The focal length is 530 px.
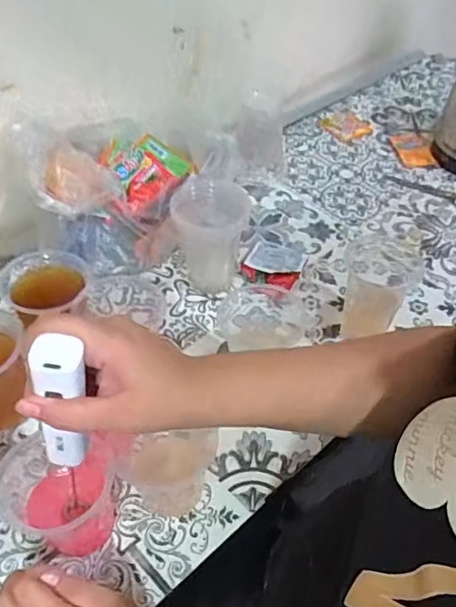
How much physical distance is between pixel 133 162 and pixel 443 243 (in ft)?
1.473

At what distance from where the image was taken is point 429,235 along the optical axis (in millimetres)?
788

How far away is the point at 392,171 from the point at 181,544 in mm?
688

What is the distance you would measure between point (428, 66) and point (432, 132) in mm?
250

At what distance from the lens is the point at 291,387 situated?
36.7 centimetres

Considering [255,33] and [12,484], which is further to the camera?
[255,33]

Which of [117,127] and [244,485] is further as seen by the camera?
[117,127]

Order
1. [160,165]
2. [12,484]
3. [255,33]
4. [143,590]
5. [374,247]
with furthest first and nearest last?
[255,33] → [374,247] → [160,165] → [12,484] → [143,590]

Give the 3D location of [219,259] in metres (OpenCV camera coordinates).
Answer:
(-0.009, -0.055, 0.696)

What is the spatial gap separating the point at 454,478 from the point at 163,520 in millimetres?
337

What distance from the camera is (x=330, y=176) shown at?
2.892ft

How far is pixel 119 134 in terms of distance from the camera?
717mm

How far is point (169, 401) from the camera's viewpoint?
33.7 cm

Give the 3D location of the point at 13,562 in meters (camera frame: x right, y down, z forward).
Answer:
(-0.190, 0.231, 0.471)

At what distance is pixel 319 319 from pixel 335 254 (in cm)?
12.1

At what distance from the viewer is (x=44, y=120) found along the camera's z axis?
2.187ft

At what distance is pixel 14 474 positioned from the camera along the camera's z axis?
20.35 inches

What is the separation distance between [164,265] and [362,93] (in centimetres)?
61.1

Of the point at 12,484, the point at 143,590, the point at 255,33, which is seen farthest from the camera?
the point at 255,33

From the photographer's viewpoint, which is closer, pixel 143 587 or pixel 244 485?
pixel 143 587

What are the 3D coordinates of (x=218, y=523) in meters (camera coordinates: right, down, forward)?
(-0.009, 0.210, 0.492)

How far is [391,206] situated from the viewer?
32.74 inches

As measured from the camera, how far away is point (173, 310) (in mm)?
677
